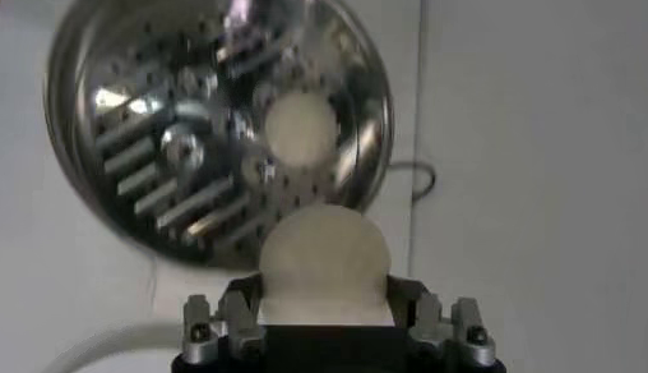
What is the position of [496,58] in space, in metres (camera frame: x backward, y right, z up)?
(-0.768, 0.311, 0.232)

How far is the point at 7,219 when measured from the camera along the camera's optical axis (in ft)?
1.512

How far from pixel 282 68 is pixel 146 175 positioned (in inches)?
6.74

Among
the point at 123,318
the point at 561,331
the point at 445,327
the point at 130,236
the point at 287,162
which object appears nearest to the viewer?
the point at 445,327

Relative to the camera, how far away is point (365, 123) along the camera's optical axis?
401mm

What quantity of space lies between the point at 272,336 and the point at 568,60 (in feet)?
2.907

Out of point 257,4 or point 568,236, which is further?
point 568,236

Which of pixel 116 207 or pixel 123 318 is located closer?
pixel 116 207

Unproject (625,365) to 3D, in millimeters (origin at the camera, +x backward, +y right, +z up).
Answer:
(-726, 509, -303)

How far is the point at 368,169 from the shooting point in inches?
15.32

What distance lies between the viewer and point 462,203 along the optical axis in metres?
0.679

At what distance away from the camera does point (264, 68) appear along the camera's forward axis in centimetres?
42.2

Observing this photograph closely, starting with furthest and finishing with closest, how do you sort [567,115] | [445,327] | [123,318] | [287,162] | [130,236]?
1. [567,115]
2. [123,318]
3. [287,162]
4. [130,236]
5. [445,327]

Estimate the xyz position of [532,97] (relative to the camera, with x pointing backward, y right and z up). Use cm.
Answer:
(-77.8, 38.0, 16.2)

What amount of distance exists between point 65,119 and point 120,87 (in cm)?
6.2

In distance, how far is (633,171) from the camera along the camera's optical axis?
2.720ft

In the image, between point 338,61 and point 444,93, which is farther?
point 444,93

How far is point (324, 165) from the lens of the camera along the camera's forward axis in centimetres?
40.5

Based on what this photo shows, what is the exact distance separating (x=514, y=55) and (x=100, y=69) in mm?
707

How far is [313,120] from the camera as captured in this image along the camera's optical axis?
40.5 cm

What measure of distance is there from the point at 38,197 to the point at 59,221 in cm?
3.7

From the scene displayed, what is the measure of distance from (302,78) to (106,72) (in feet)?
0.609

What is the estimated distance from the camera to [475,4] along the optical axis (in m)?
0.773
